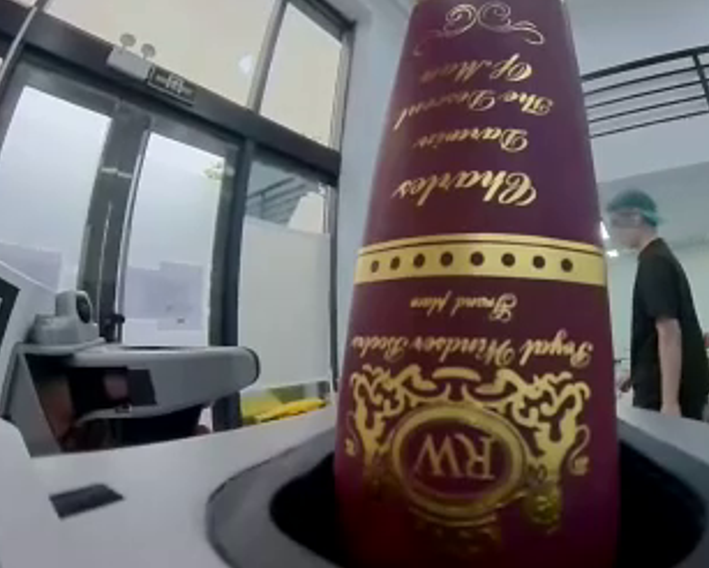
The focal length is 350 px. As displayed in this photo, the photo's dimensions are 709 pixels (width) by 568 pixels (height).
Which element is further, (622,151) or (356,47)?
(356,47)

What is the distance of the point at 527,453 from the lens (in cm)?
6.1

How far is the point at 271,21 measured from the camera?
9.551ft

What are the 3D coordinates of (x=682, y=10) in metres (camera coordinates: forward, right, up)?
(1.926, 3.349, 3.045)

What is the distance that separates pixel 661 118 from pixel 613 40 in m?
1.19

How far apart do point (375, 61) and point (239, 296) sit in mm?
2647

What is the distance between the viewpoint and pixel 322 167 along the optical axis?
3.19 meters

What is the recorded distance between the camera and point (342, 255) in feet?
10.67

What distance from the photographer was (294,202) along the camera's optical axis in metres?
3.15

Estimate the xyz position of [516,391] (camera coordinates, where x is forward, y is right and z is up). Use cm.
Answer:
(6.3, 3.0, -2.2)

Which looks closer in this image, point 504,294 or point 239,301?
point 504,294

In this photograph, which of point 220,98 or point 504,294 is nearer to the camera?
point 504,294

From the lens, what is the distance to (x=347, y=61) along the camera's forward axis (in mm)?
3473

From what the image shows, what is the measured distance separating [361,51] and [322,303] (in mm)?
2643

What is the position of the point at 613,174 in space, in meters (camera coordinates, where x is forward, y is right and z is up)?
(2.483, 2.326, 0.993)

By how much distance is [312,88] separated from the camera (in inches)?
130.42

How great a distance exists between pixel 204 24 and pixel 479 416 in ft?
11.50

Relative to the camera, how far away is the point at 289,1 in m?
3.07

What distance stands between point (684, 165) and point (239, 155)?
3818 millimetres

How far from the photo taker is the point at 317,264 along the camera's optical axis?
3259mm

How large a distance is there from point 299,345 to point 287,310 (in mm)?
304
